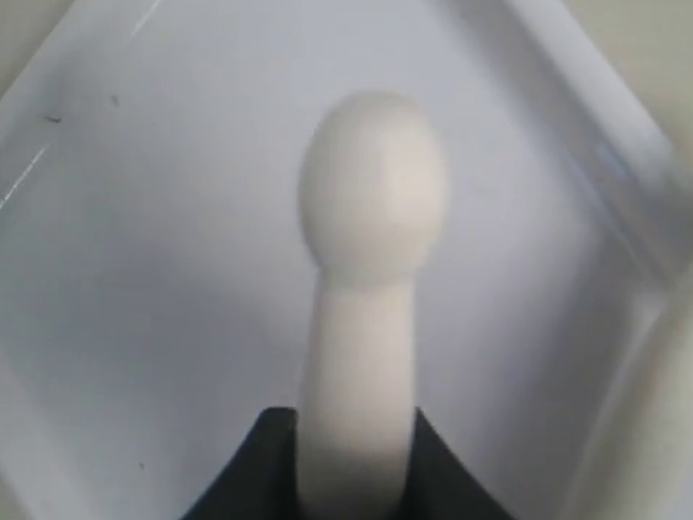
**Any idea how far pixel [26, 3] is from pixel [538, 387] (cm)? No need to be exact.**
16 cm.

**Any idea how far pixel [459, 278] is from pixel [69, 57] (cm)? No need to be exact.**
11 cm.

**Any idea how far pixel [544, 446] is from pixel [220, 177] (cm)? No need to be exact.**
9 cm.

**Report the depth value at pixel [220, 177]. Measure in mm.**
171 mm.

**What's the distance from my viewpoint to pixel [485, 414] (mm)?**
153 mm.

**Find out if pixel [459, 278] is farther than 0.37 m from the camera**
No.

